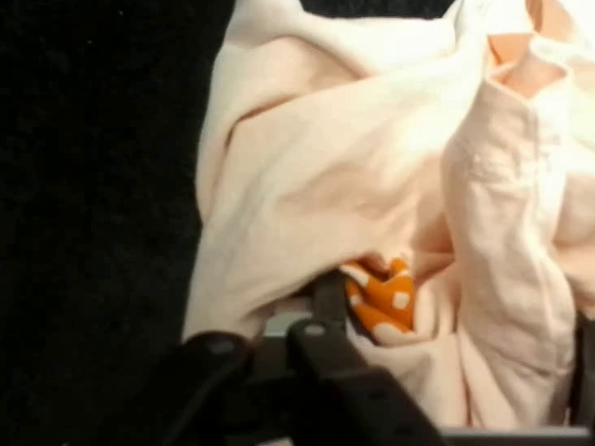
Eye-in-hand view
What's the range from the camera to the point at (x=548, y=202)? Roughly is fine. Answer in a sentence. Along the camera's viewing axis, the point at (x=548, y=202) is 0.13 metres out.
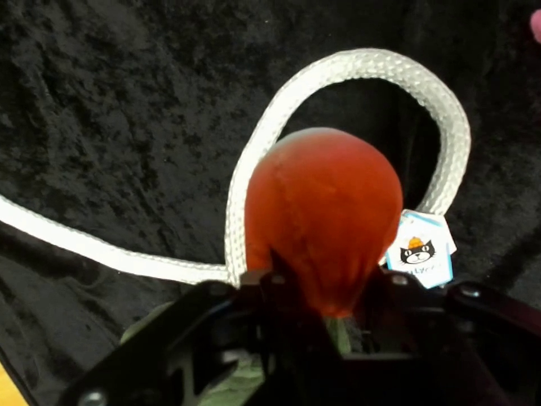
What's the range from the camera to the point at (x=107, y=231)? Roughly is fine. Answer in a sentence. Along the camera's viewing axis, the point at (x=107, y=231) is 0.26 metres out.
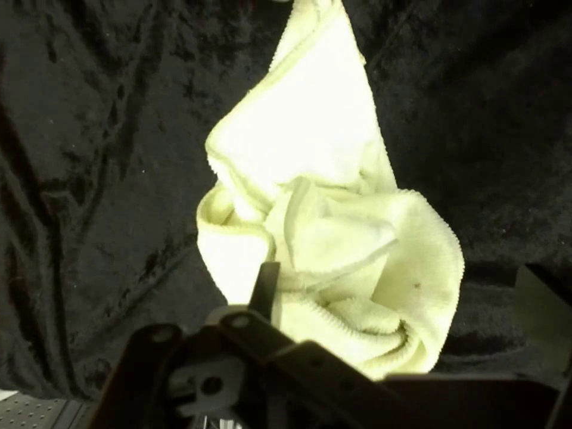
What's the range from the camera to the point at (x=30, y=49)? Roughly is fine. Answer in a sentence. Along the camera's viewing axis, the point at (x=30, y=49) is 0.27 metres out.
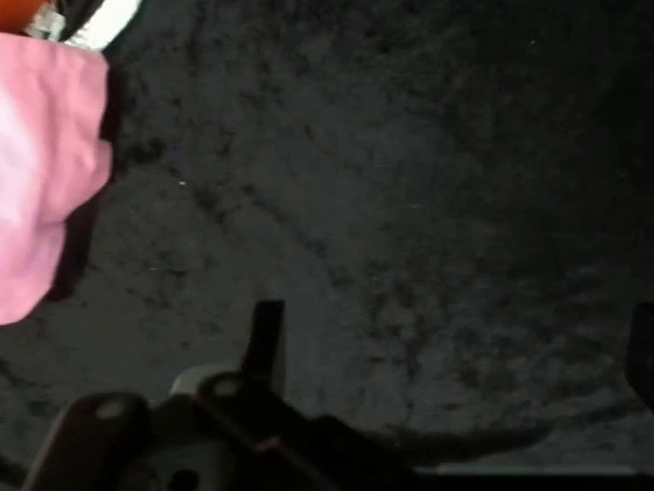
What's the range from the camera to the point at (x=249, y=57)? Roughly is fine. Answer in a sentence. Along the camera's viewing axis, the point at (x=249, y=57) is 0.32 metres out.
